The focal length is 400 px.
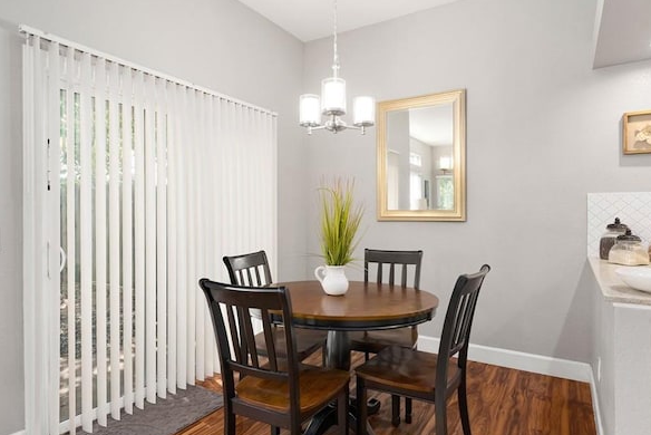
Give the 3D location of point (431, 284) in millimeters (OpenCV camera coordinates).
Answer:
(937, 593, 3507)

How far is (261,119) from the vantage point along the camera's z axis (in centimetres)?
357

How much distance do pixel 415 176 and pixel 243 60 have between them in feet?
5.95

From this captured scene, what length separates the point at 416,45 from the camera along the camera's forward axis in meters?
3.56

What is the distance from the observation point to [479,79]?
3.26m

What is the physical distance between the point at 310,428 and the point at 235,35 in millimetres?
3034

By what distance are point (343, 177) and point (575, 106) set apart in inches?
79.0

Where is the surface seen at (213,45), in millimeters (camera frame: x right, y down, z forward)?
(-891, -1371, 3173)

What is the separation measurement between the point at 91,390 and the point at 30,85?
169cm

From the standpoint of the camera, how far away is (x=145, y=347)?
2.59 meters

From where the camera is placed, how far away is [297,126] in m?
4.11

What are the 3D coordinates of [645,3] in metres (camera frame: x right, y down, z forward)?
(1.62, -1.08, 2.00)

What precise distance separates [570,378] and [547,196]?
1.35 meters

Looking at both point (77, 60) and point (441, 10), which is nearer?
point (77, 60)

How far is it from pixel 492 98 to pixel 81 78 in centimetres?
289

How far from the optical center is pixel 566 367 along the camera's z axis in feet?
9.69

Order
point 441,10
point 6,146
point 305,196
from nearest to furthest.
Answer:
point 6,146, point 441,10, point 305,196

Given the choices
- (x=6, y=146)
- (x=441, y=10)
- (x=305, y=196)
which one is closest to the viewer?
(x=6, y=146)

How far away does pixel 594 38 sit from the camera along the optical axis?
8.27 ft

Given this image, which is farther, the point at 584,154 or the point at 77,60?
the point at 584,154

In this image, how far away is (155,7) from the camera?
272 cm

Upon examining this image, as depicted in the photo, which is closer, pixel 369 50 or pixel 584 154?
pixel 584 154

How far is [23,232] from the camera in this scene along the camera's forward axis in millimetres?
2040
